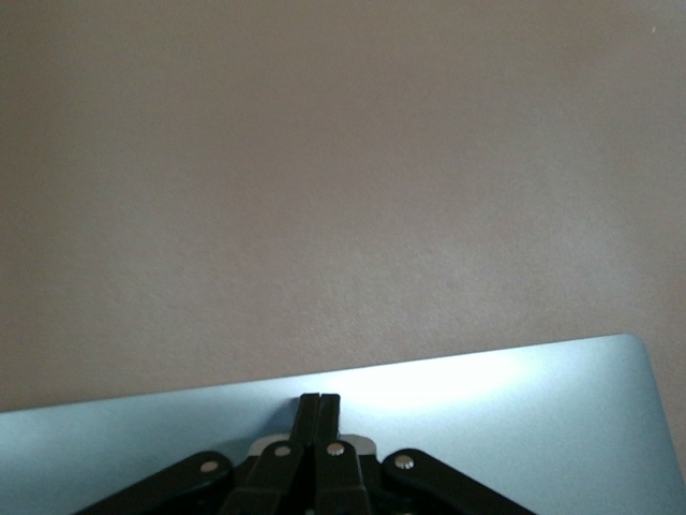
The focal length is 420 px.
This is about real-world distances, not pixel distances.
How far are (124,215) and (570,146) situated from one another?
236mm

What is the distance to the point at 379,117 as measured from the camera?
219 mm

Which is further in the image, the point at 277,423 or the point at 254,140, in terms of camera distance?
the point at 254,140

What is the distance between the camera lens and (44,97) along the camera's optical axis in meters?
0.19

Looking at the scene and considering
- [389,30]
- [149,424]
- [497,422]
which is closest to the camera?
[149,424]

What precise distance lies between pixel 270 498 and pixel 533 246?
0.18m

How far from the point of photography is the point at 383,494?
0.11 metres

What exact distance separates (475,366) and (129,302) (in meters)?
0.16

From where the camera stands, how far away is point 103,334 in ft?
0.56

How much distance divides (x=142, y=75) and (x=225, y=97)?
0.136ft

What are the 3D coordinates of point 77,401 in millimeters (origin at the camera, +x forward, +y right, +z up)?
(164, -107, -56)

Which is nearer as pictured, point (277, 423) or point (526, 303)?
point (277, 423)

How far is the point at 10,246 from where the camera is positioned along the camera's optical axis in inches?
6.88

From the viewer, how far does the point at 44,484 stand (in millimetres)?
150

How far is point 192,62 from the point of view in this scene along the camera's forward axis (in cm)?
21.0

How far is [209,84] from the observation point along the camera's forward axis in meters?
0.21

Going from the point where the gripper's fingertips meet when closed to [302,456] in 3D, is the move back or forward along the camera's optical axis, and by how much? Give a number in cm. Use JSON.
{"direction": "back", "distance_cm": 4.8}

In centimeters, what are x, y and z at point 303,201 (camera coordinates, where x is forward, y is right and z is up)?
(20.1, -2.0, 2.9)

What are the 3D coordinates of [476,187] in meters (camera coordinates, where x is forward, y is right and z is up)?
(0.218, 0.068, 0.039)

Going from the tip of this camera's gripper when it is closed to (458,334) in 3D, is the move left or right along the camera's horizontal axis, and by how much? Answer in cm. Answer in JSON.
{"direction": "right", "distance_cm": 6.3}

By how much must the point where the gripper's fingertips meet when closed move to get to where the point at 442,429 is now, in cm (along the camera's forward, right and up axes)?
(1.5, 5.2, -1.0)

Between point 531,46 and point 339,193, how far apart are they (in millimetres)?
155

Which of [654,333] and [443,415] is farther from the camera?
[654,333]

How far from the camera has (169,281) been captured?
0.596 feet

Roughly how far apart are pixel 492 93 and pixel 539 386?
0.523 ft

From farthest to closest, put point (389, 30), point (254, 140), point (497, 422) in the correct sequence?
point (389, 30) > point (254, 140) > point (497, 422)

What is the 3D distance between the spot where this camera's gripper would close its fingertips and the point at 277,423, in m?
0.02
